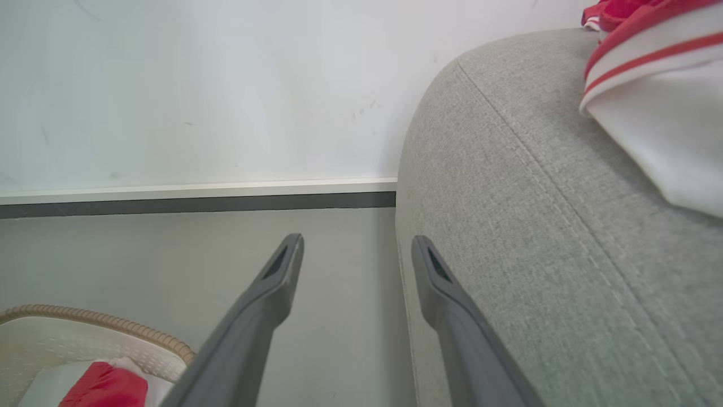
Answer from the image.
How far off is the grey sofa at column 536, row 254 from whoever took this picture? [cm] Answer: 10.9 centimetres
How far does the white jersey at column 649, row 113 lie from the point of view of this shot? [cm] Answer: 9.3 centimetres
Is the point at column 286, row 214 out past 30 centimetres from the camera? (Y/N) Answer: Y
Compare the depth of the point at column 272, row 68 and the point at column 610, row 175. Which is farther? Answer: The point at column 272, row 68
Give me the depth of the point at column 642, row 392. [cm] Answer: 6.9 centimetres
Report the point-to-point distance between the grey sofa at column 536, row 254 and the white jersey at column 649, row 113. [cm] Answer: 6.5 centimetres
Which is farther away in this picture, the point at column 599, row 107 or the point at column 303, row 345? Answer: The point at column 303, row 345
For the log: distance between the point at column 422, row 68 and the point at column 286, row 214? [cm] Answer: 35.9 centimetres
